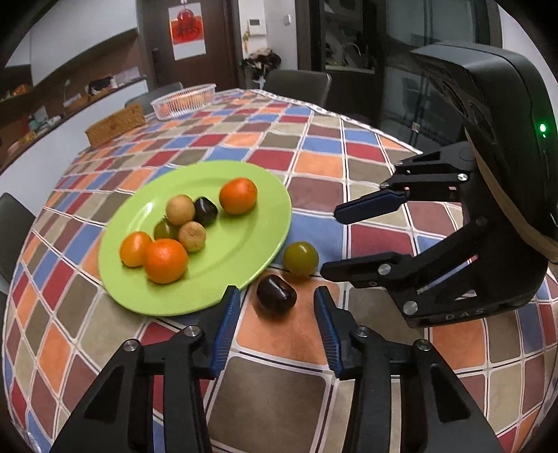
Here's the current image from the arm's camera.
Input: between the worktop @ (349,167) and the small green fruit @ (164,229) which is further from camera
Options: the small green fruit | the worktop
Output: the worktop
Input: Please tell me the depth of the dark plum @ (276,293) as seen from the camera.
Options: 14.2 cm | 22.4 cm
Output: 14.2 cm
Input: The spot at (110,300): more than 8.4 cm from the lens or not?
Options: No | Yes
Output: Yes
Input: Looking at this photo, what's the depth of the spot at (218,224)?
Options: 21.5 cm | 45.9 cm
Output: 21.5 cm
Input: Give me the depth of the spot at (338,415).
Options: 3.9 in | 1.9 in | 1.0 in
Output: 3.9 in
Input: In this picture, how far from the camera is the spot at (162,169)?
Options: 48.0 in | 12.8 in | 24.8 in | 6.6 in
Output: 12.8 in
